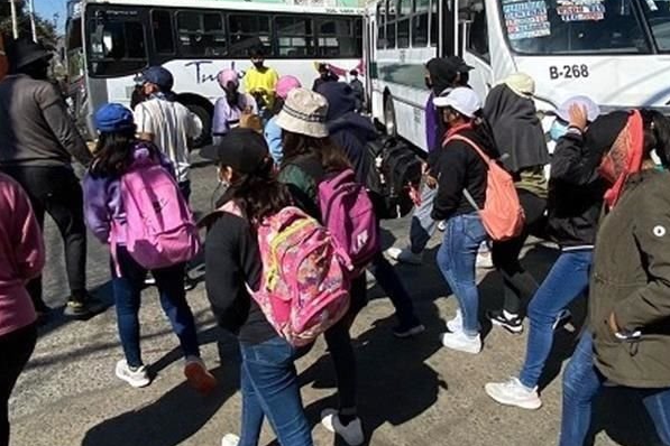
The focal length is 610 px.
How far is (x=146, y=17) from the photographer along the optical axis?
1251cm

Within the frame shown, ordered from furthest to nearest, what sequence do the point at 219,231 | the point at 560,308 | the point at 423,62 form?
1. the point at 423,62
2. the point at 560,308
3. the point at 219,231

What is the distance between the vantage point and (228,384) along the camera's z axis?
347 cm

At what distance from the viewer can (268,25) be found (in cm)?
1426

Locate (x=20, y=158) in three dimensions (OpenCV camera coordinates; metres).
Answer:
(-2.05, -0.43, 4.06)

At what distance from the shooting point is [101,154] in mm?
3213

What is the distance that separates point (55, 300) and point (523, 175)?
3.60m

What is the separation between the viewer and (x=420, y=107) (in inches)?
314

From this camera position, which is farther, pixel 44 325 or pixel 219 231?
pixel 44 325

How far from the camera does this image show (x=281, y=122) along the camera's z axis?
2.64m

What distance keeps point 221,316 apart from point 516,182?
241cm

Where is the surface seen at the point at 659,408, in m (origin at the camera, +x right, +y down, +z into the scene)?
(1.16, 0.66, 2.17)

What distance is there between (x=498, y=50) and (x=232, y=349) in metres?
3.65

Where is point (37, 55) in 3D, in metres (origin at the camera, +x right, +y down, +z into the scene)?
(-1.98, -1.12, 4.10)

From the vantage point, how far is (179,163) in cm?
462

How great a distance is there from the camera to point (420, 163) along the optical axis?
13.3 feet

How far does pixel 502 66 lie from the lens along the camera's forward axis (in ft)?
18.1

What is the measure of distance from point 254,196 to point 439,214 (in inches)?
64.9

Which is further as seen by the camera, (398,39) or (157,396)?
(398,39)

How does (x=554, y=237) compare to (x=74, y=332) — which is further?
(x=74, y=332)

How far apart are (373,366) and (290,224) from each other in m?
1.87

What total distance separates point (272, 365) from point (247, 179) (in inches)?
25.3

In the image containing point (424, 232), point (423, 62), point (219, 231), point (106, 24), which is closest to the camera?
point (219, 231)
